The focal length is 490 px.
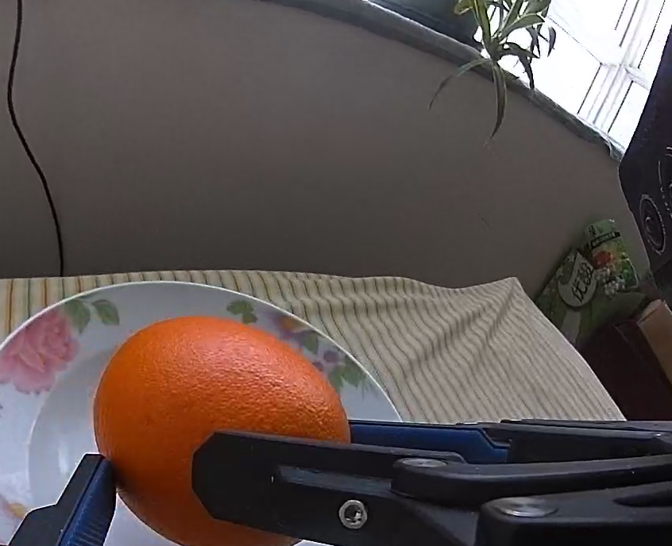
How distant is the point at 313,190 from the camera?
0.478 metres

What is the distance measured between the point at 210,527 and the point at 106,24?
0.336m

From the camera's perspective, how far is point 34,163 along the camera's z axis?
0.321 meters

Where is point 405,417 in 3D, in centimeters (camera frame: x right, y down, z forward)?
(4.1, 7.9, 26.3)

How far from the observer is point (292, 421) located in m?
0.106

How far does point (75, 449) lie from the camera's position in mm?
158

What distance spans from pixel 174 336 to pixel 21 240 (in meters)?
0.335

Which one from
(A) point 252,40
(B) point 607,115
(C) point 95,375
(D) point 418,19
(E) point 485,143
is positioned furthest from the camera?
(B) point 607,115

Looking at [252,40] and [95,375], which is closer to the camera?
[95,375]

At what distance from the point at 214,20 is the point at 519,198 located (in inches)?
18.29

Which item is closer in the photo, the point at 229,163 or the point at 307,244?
the point at 229,163

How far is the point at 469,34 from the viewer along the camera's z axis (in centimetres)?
48.7

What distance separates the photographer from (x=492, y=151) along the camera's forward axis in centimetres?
55.8

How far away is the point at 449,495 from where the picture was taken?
6.3cm

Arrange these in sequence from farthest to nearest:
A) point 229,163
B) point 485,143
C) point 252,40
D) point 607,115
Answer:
point 607,115, point 485,143, point 229,163, point 252,40

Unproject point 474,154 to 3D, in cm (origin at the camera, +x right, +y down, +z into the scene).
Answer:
(16.6, -14.0, 54.9)

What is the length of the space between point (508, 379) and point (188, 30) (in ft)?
1.139

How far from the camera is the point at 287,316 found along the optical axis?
23.7 cm

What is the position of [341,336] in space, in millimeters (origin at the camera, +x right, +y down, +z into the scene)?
(4, 38, 298)

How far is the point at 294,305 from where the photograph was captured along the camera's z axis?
297 mm

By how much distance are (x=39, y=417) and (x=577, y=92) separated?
2056 mm

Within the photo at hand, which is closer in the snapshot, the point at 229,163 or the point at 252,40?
the point at 252,40

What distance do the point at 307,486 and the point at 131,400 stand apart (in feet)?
0.162
